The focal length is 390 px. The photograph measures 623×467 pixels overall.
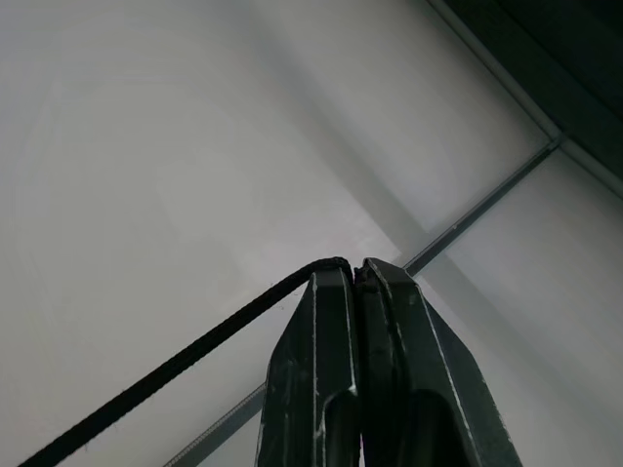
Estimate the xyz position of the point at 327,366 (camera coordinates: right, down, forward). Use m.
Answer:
(0.003, 0.021, 0.062)

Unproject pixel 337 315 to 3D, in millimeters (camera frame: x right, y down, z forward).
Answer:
(5, 15, 72)

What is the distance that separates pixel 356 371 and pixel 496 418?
0.89 inches

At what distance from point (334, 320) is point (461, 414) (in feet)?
0.083

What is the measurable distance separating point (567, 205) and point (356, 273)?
3.056ft

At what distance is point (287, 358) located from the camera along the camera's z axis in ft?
0.221

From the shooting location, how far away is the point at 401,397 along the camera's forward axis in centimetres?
6.1

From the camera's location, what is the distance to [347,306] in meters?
0.075

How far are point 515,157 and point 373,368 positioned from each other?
91.6 cm

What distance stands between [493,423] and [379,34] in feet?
2.982

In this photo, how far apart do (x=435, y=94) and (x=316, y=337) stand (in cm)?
87.5

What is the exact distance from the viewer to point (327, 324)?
0.230 ft

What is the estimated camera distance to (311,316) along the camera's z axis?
0.073 meters

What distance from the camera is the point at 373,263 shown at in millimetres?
93

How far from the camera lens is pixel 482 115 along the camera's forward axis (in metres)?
0.856

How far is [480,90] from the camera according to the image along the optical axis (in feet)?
2.861

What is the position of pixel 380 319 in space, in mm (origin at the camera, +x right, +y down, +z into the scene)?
(13, 17, 75)

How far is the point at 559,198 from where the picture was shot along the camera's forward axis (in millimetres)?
847
